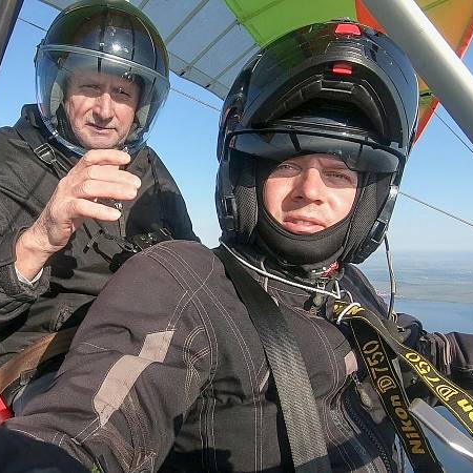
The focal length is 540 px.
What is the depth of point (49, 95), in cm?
93.9
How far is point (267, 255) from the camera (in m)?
0.73
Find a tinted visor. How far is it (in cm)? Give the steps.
Position in the image: (316, 143)
Endpoints: (228, 137), (405, 158)
Apparent span = √((405 − 228)² + (158 − 137)²) = 178 px
Real span ≈ 23.0 cm
Distance from the camera = focal length × real span ÷ apparent span = 540 × 23.0 ÷ 178 = 69.8 cm
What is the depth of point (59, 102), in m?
0.93
